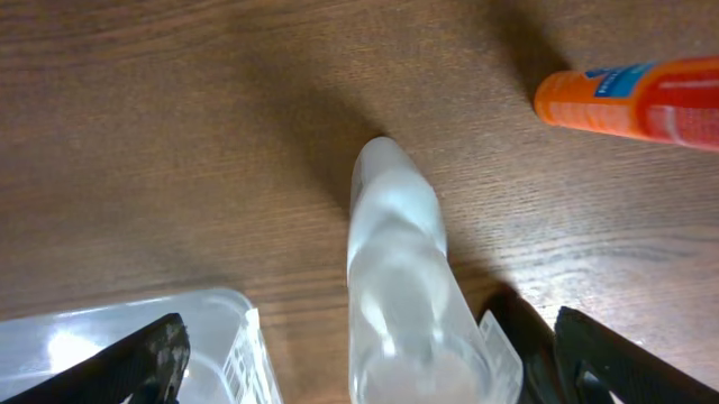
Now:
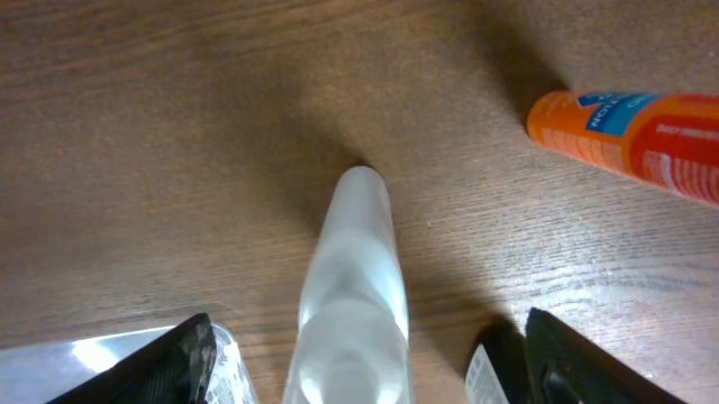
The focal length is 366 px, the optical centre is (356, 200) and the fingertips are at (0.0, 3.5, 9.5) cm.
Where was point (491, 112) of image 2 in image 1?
[502, 90]
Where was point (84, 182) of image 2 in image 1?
[114, 150]
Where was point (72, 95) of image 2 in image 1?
[107, 63]
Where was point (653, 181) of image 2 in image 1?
[656, 135]
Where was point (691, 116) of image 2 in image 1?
[693, 71]
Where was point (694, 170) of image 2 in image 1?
[698, 115]
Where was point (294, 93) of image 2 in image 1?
[323, 67]
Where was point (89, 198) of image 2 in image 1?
[117, 165]
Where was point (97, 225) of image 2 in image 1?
[123, 193]
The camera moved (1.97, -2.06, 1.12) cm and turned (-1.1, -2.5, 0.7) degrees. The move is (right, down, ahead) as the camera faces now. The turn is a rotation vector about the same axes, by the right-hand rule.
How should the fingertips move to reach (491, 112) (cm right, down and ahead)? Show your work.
In image 1: (502, 90)
Lens distortion: small
With the camera's turn undone = (502, 90) rotated by (1.1, 2.5, -0.7) degrees = (520, 78)
Parallax in y = 78 − 112 = -34 px
Pixels from centre = 78 − 200 = -122 px
Depth = (focal length × move down − pixels from centre × move ahead) / parallax = (366 × (-2.06) − (-122) × 1.12) / (-34) = (-753.96 − (-136.64)) / (-34) = -617.32 / (-34) = 18.2 cm
Right of the camera = (x − centre x) × depth / focal length = (491 − 356) × 18.2 / 366 = 6.7 cm
Down from the camera = (y − centre y) × depth / focal length = (112 − 200) × 18.2 / 366 = -4.4 cm
From the fingertips = (right, down, depth) − fingertips = (6.7, -4.4, 18.2) − (0.0, 3.5, 9.5) = (6.7, -7.9, 8.7) cm
Is that point where the fingertips would close? no
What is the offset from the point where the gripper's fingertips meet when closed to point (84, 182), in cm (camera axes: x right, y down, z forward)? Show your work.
In image 1: (114, 150)
Lens distortion: small
With the camera's turn undone = (114, 150) rotated by (1.1, 2.5, -0.7) degrees = (135, 147)
Parallax in x = 135 − 84 = 51 px
Pixels from centre = 135 − 356 = -221 px
Depth = (focal length × move right − pixels from centre × move ahead) / parallax = (366 × 1.97 − (-221) × 1.12) / 51 = (721.02 − (-247.52)) / 51 = 968.54 / 51 = 19.0 cm
Right of the camera ≈ -14.3 cm
Down from the camera ≈ -1.0 cm
From the fingertips = (right, down, depth) − fingertips = (-14.3, -1.0, 19.0) − (0.0, 3.5, 9.5) = (-14.3, -4.5, 9.5) cm
Is that point where the fingertips would close? no
